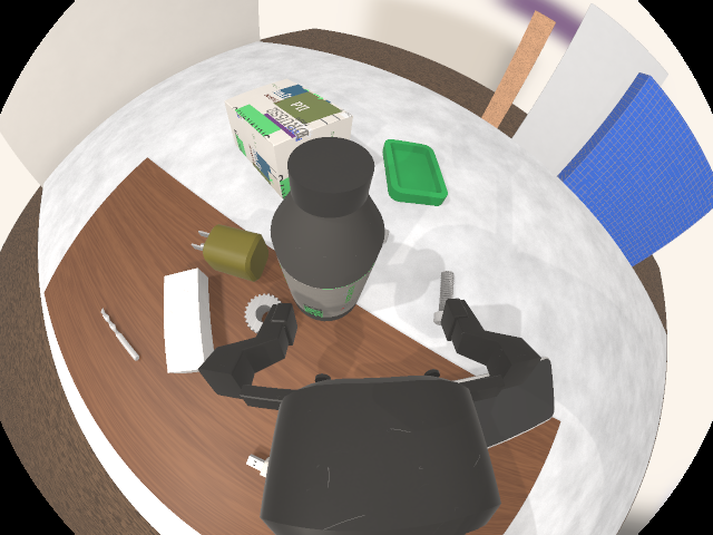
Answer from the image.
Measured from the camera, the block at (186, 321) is 5.7 in away.
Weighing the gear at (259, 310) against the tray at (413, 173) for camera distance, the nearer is the gear.
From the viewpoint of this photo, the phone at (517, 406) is 6.2 in away.
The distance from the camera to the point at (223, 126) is 10.7 in.
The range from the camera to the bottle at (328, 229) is 3.4 in.
